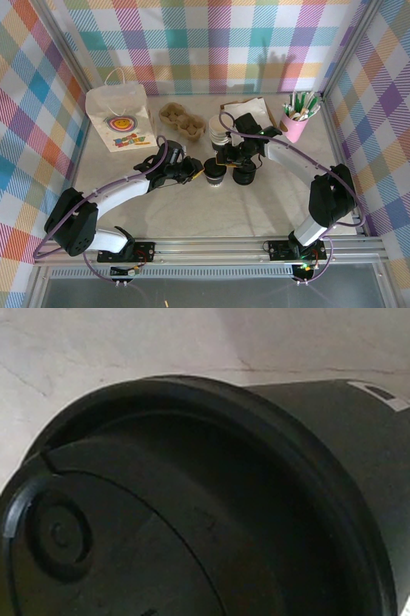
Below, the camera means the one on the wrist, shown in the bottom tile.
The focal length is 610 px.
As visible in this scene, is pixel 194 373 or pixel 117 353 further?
pixel 117 353

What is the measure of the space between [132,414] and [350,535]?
0.05 meters

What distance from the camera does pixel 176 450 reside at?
101 millimetres

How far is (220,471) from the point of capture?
98mm

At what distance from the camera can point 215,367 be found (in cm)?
23.4

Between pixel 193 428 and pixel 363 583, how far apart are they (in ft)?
0.13

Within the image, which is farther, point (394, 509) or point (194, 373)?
point (194, 373)

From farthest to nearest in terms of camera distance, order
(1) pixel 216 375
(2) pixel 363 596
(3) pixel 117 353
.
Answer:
(3) pixel 117 353
(1) pixel 216 375
(2) pixel 363 596

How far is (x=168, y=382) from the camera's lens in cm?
11.0

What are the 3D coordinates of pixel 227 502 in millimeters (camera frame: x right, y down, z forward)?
(3, 6, 94)

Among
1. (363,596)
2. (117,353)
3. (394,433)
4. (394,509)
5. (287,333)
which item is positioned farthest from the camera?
(117,353)

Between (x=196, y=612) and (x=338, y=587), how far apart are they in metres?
0.02

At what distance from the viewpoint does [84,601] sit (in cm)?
11.3

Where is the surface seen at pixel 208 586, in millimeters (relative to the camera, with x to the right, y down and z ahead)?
(1, 20, 96)

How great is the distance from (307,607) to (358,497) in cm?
2.1

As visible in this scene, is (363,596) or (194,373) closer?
(363,596)

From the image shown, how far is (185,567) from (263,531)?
14mm

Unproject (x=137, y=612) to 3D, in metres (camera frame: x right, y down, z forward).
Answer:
(-0.012, 0.026, 0.105)

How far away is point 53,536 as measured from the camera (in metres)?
0.12

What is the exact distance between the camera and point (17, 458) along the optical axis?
31.4cm

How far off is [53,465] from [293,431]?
4.4 cm

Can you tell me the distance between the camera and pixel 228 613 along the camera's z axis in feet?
0.31

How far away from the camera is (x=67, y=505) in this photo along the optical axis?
0.11m
